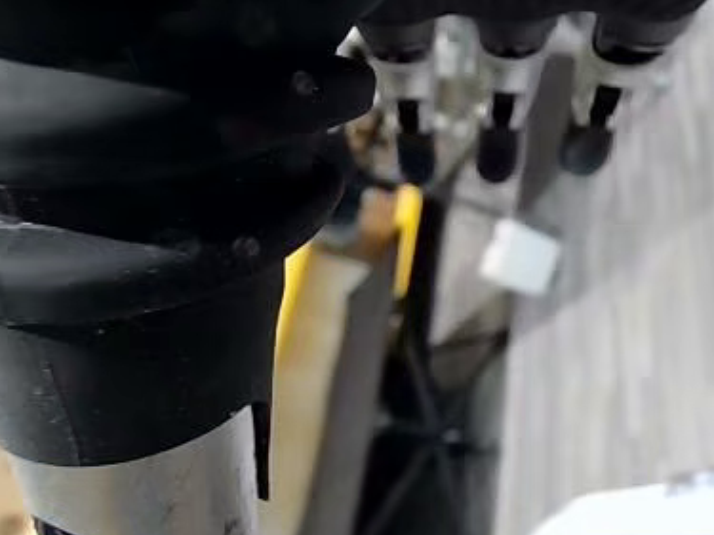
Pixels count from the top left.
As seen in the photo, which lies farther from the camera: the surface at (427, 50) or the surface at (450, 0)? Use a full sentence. Of the surface at (427, 50) and the surface at (450, 0), the more distant from the viewpoint is the surface at (427, 50).
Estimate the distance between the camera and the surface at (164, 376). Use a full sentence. The z-distance from the camera to the surface at (164, 376) is 6.9 cm.
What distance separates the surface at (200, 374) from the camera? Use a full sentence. The surface at (200, 374) lies at roughly 7.2 cm from the camera.
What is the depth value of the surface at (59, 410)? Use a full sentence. The camera sees the surface at (59, 410) at a depth of 6.8 cm.
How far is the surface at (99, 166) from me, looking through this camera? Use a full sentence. The z-distance from the camera to the surface at (99, 166) is 5.4 cm.
